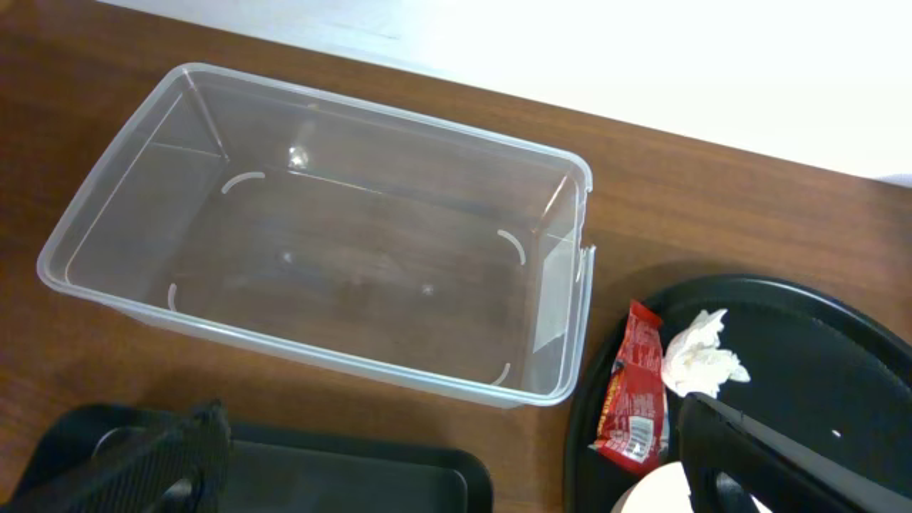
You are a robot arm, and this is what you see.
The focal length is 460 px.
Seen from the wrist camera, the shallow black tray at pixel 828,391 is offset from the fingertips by 315 millimetres right.
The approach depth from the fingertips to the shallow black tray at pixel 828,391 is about 229 millimetres.
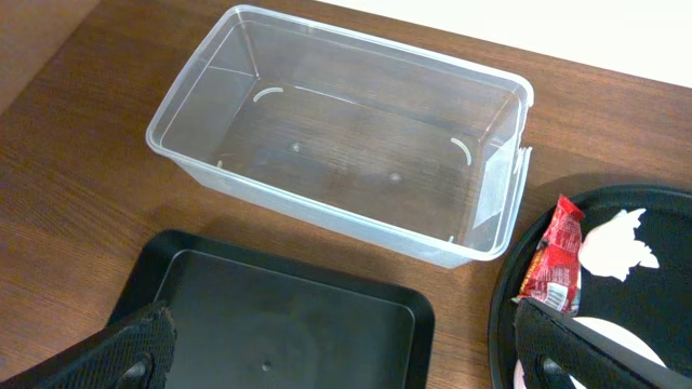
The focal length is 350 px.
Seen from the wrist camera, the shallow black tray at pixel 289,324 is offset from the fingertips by 54 millimetres left.
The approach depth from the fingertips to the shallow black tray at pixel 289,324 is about 171 millimetres.
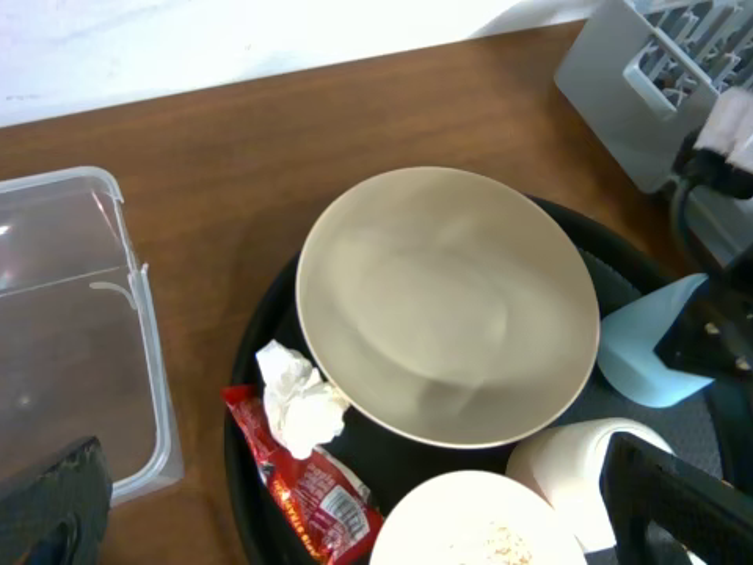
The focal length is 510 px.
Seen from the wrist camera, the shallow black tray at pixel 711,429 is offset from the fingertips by 253 millimetres right.
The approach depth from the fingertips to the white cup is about 141 millimetres.
